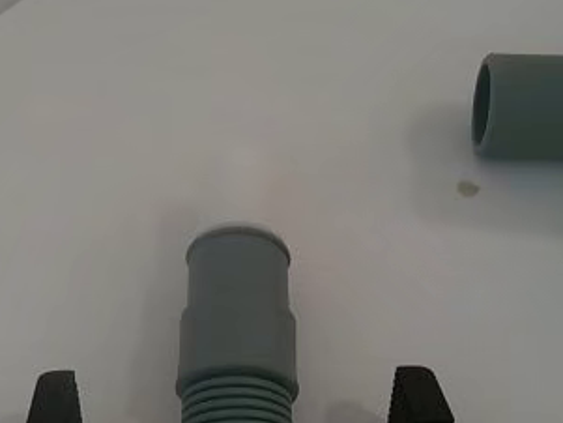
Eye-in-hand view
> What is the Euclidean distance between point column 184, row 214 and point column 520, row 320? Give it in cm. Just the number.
8.6
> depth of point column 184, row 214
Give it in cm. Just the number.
18.6
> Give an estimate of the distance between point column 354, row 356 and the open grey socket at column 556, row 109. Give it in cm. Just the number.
9.1
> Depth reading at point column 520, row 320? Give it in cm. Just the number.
18.0
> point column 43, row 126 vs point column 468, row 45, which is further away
point column 468, row 45
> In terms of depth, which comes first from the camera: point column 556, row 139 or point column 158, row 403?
point column 158, row 403
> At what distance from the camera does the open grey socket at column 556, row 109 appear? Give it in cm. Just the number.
20.5
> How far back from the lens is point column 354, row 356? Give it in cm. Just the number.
16.4
